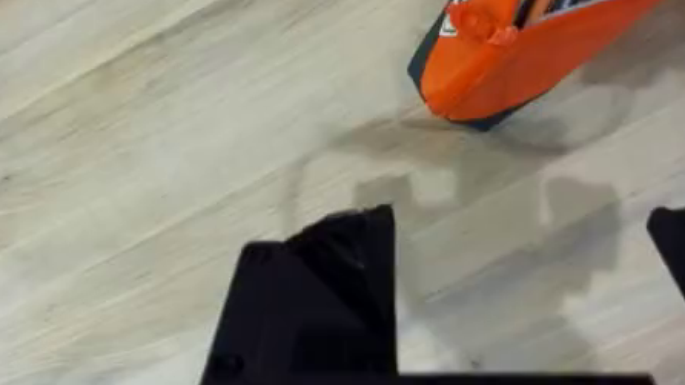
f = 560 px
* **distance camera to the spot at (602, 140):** 39.4 centimetres.
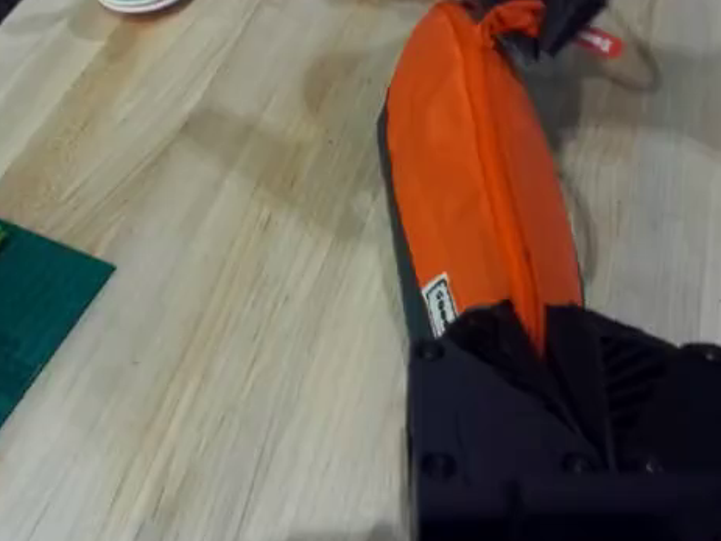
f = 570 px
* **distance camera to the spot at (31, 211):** 35.1 centimetres.
